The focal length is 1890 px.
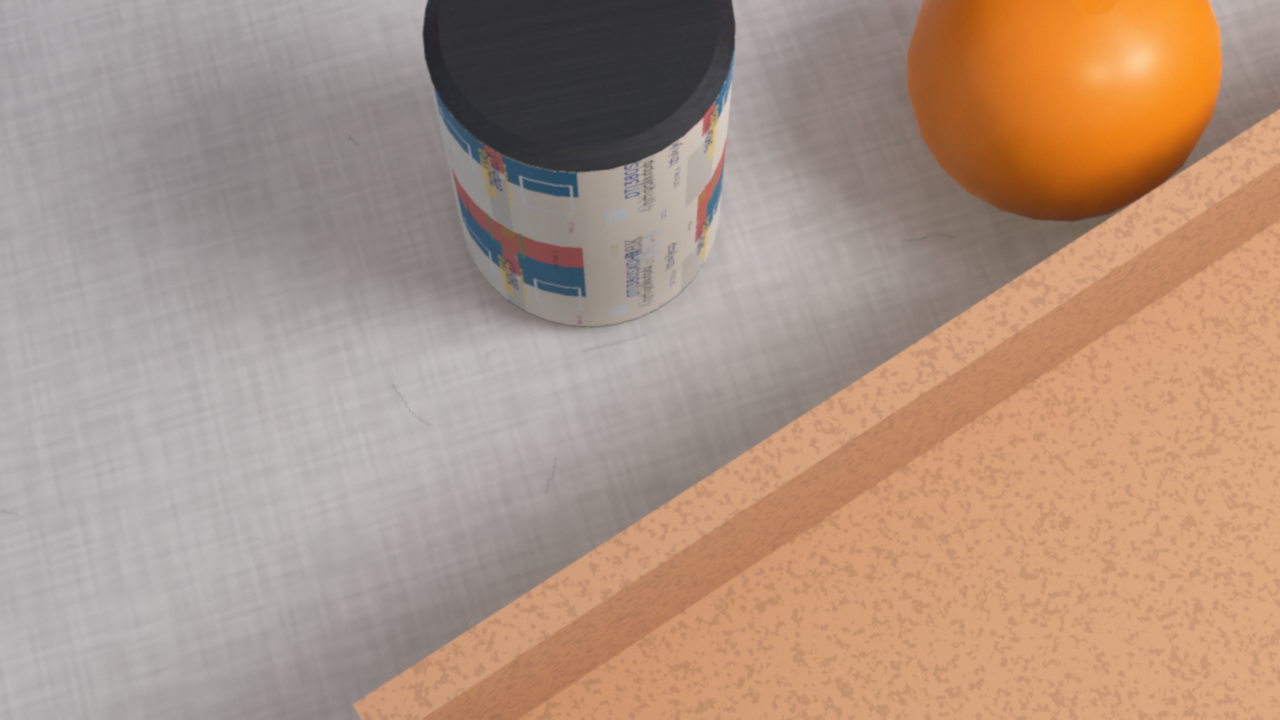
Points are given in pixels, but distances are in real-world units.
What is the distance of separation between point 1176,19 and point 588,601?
0.21 m

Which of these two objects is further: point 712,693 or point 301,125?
point 301,125

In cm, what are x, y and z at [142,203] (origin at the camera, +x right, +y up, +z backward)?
(-14.4, 4.5, -54.8)

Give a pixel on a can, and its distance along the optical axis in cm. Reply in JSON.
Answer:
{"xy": [584, 145], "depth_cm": 43.2}

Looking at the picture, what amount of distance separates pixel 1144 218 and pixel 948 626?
12.0 cm

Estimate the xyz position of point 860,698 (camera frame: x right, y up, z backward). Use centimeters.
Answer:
(5.8, -8.9, -49.6)

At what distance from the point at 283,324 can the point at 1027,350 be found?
0.678 ft

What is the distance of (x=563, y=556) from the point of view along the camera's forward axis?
51.2 cm

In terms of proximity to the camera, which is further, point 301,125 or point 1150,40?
point 301,125

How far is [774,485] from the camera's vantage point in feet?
1.45

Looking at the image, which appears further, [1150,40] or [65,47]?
[65,47]

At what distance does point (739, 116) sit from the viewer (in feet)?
1.83

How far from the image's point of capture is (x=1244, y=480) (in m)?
0.52

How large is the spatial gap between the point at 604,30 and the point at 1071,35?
0.12 m

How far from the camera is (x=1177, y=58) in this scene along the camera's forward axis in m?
0.48

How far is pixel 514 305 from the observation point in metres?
0.54

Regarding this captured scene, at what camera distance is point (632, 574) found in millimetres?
434

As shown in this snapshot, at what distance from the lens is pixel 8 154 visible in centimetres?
55.3
